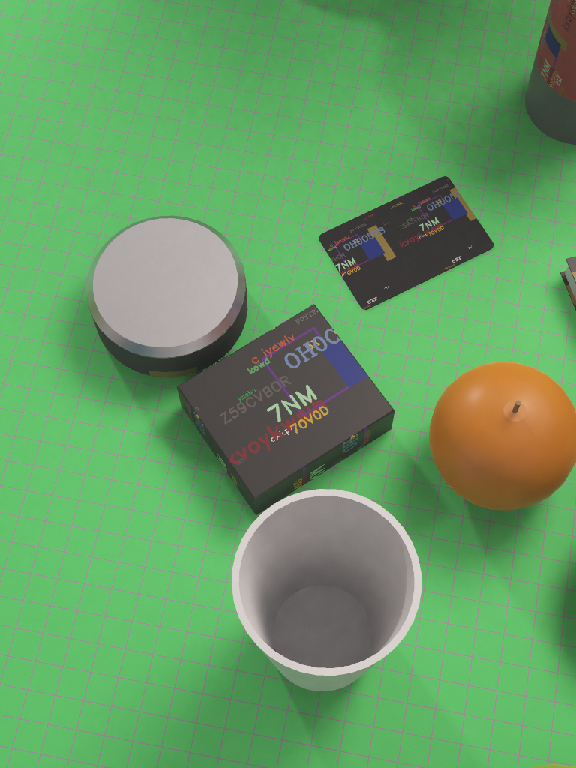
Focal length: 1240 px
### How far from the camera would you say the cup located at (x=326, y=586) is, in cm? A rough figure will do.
62 cm

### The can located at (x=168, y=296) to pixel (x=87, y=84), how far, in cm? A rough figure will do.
18 cm

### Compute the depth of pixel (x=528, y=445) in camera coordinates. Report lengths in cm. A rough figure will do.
58 cm

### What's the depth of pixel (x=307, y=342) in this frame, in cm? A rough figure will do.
65 cm

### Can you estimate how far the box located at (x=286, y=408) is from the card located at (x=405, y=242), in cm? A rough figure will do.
13 cm

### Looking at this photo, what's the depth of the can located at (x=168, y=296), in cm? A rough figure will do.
65 cm

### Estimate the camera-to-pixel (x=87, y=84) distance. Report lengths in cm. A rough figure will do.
75 cm

